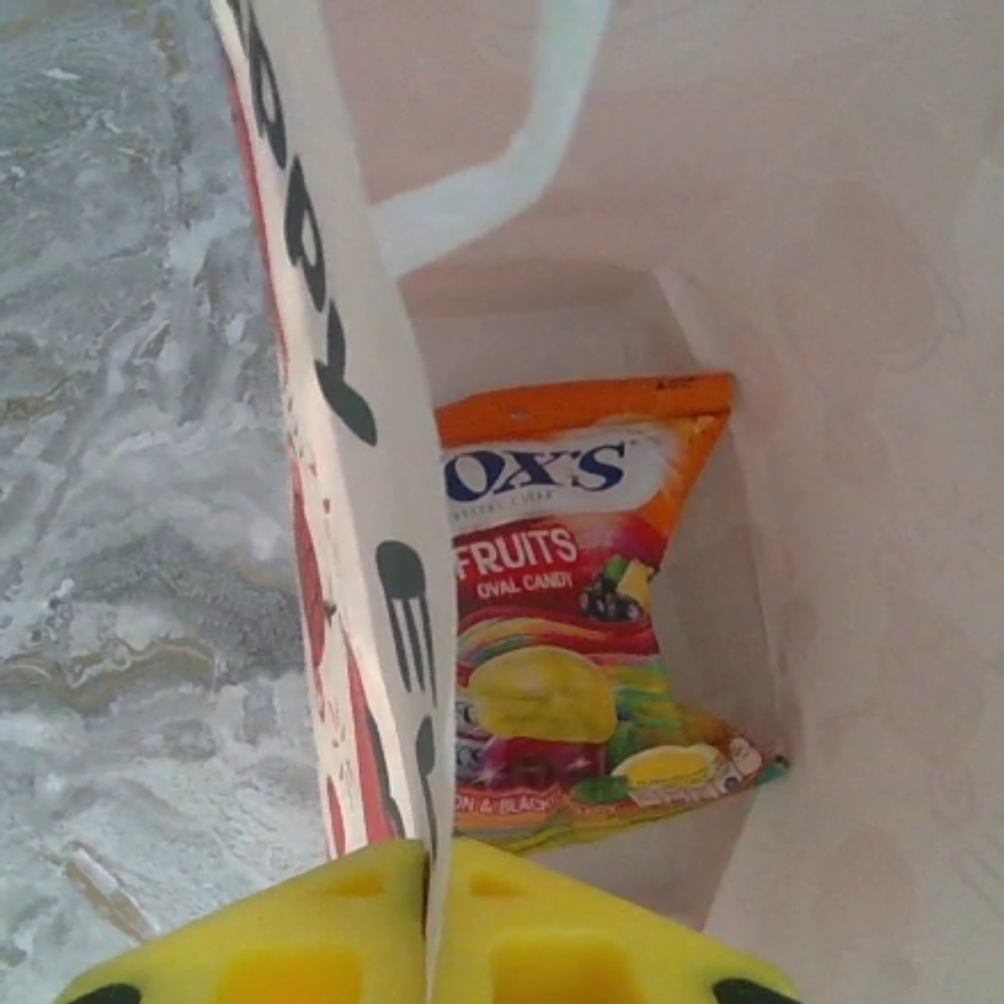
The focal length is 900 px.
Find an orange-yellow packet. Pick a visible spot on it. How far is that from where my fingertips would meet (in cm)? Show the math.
Where the fingertips would meet: at (419, 887), depth: about 9.3 cm
Orange-yellow packet: at (570, 474), depth: about 28.6 cm
Ahead = object depth - fingertip depth = 28.6 - 9.3 = 19.3 cm
Right of the fingertips: about 5.1 cm
Down from the fingertips: about -5.9 cm
Distance = sqrt(ahead^2 + right^2 + down^2) = sqrt(19.3^2 + 5.1^2 + (-5.9)^2) = 20.8 cm
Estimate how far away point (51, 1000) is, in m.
0.315
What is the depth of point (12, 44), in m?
0.323
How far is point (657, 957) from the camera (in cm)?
6.5
